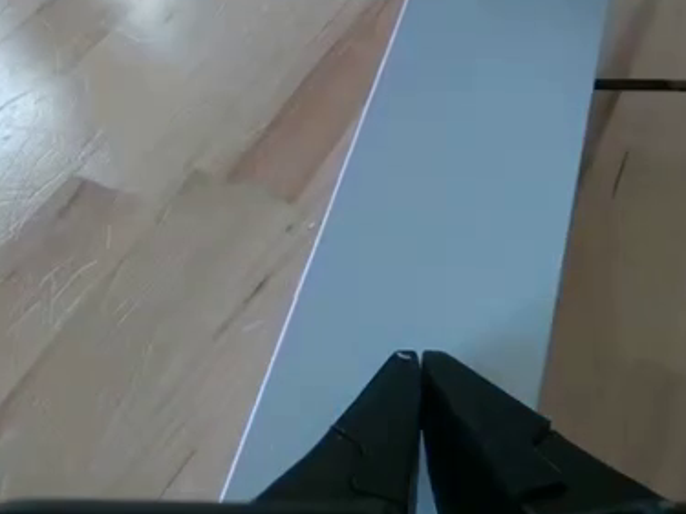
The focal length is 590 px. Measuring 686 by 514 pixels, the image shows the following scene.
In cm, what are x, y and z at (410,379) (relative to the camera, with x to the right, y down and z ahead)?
(1.1, 1.9, 9.2)

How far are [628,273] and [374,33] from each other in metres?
0.149

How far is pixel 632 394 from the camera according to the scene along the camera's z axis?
0.531ft

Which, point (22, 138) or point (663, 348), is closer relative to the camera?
point (663, 348)

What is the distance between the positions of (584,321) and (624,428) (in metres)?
0.034

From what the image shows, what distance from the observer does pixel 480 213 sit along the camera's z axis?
0.131 m

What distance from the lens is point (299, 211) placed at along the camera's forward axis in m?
0.211

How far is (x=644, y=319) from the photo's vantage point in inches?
6.84

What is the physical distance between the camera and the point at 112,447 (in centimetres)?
17.0

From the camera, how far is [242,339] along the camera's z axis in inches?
7.30

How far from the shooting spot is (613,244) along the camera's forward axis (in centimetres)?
18.9

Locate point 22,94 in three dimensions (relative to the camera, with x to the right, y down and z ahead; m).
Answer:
(-0.139, -0.071, 0.264)

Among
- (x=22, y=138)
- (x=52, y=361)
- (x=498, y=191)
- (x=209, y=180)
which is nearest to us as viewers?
(x=498, y=191)

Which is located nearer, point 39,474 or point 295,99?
point 39,474

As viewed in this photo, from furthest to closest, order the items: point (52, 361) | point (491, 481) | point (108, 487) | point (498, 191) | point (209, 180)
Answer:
1. point (209, 180)
2. point (52, 361)
3. point (108, 487)
4. point (498, 191)
5. point (491, 481)

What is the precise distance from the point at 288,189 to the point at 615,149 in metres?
0.119

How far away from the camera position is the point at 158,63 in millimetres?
265

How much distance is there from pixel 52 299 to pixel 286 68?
5.12 inches

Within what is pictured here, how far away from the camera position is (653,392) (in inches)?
6.34

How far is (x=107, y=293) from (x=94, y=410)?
1.61 inches

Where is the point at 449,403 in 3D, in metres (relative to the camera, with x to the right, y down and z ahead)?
(0.015, 0.021, 0.083)

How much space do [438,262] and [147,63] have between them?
0.643 feet

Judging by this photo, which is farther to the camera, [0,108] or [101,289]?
[0,108]
